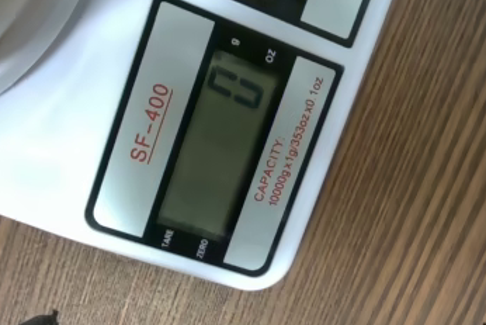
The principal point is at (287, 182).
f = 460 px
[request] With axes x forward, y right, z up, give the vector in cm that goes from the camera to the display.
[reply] 13.1, -2.0, 0.6
